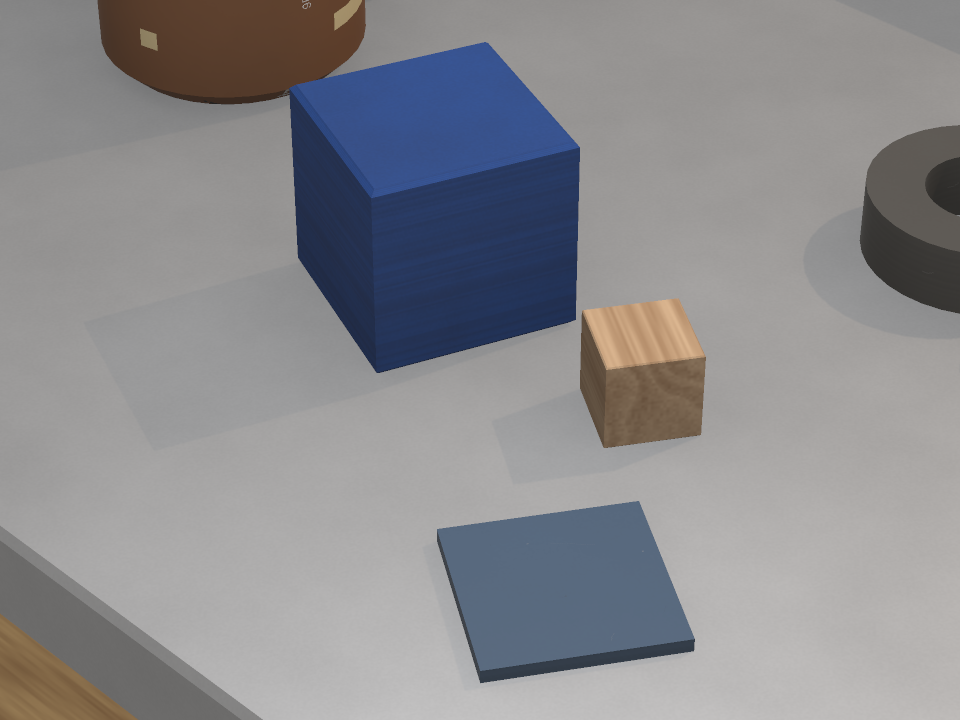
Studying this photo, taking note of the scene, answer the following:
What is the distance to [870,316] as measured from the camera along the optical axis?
69.0 cm

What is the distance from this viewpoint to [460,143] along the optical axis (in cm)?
65.4

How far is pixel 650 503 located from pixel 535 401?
0.047 metres

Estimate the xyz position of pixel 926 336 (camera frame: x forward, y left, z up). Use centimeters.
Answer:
(68.3, -11.4, 0.6)

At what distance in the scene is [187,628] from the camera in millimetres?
596

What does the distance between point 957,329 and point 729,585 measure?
0.388 ft

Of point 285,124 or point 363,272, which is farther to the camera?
point 285,124

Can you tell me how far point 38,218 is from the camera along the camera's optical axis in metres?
0.727

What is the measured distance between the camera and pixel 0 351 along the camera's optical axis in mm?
679

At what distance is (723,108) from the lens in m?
0.772

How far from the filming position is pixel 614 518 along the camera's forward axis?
620 millimetres

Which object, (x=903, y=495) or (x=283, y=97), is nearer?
(x=903, y=495)

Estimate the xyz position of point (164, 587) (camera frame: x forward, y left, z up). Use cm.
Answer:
(60.7, 7.2, -5.2)

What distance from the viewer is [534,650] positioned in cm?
58.5

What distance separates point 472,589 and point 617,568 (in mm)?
34

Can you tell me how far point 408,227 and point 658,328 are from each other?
0.065 m

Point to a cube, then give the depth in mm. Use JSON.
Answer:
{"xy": [642, 372], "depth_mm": 635}

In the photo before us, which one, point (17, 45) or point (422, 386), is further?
point (17, 45)
